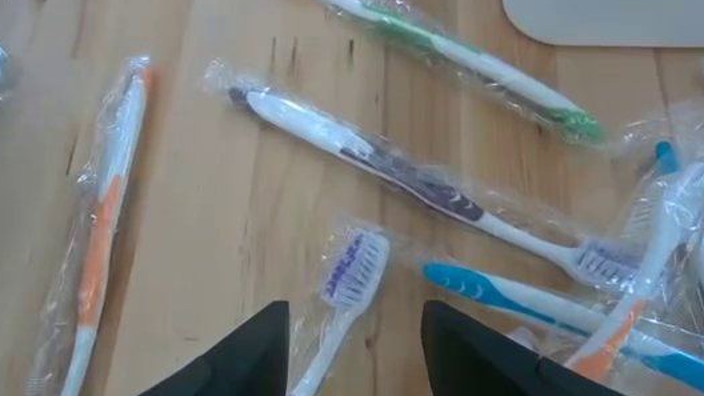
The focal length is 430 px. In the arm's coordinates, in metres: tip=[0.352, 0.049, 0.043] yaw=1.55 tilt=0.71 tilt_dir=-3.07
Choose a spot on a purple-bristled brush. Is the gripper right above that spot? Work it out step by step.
Purple-bristled brush: at (355, 274)
Where the gripper would land: (364, 339)
Offset right in the image: about -0.002 m
Offset up in the image: about 0.021 m
Image right, in the arm's axes = (cos(yaw), sin(yaw)) = (cos(1.55), sin(1.55)) = (0.021, 1.000)
Image up, in the arm's axes = (-sin(yaw), cos(yaw)) = (-1.000, 0.021)
Move = offset right * image right + offset up * image up = -0.002 * (0.021, 1.000) + 0.021 * (-1.000, 0.021) = (-0.021, -0.002) m
Goal = tip + move = (0.352, 0.049) + (-0.021, -0.002) = (0.331, 0.047) m
Distance to move = sqrt((-0.021)^2 + (-0.002)^2) = 0.021 m
Lined up (within 0.02 m)? 0.021 >= 0.02, so no
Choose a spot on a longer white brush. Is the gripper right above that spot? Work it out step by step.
Longer white brush: at (430, 191)
Where the gripper would land: (364, 339)
Offset right in the image: about 0.028 m
Offset up in the image: about 0.057 m
Image right, in the arm's axes = (cos(yaw), sin(yaw)) = (cos(1.55), sin(1.55)) = (0.021, 1.000)
Image up, in the arm's axes = (-sin(yaw), cos(yaw)) = (-1.000, 0.021)
Move = offset right * image right + offset up * image up = 0.028 * (0.021, 1.000) + 0.057 * (-1.000, 0.021) = (-0.056, 0.029) m
Goal = tip + move = (0.352, 0.049) + (-0.056, 0.029) = (0.296, 0.078) m
Distance to move = sqrt((-0.056)^2 + 0.029^2) = 0.063 m
Lined up (within 0.02 m)? 0.063 >= 0.02, so no
